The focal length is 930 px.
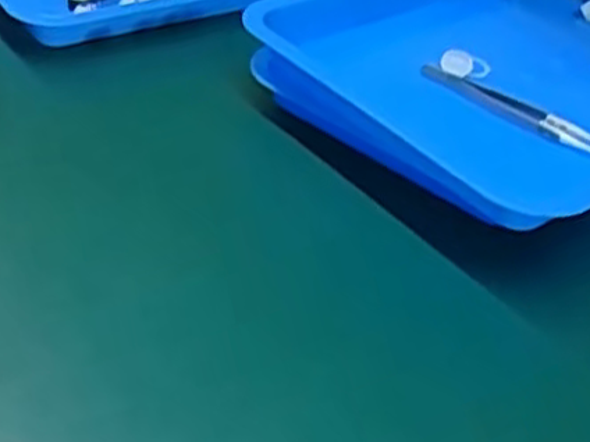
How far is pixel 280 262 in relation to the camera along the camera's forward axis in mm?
502

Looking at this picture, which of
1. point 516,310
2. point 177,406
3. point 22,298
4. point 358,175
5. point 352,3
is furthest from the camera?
point 352,3

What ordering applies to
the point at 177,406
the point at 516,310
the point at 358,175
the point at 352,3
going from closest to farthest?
the point at 177,406, the point at 516,310, the point at 358,175, the point at 352,3

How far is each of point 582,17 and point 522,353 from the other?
1.101 feet

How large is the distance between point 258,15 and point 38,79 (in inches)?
5.97

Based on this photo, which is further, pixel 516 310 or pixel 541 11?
pixel 541 11

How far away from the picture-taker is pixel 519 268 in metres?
0.547

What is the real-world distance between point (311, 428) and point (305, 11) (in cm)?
31.8

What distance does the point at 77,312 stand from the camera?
1.496 feet

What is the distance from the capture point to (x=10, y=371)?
0.432 metres

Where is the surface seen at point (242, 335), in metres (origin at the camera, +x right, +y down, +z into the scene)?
(-0.026, 0.055, 0.452)

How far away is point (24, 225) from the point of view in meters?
0.490

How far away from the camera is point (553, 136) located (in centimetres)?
58.1

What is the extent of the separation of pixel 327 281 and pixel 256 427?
110mm

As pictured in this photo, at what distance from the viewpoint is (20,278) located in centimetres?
46.8

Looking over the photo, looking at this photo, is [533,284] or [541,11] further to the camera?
[541,11]

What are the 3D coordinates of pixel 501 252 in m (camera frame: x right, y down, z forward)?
(0.120, 0.018, 0.556)

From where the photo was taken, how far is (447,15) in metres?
0.715

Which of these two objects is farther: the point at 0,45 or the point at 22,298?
the point at 0,45

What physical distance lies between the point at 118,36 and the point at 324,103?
0.592ft

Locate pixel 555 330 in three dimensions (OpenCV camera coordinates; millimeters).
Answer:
(139, 58, 514)

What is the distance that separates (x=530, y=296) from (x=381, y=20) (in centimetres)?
24.6

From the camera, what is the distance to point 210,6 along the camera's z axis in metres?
0.694
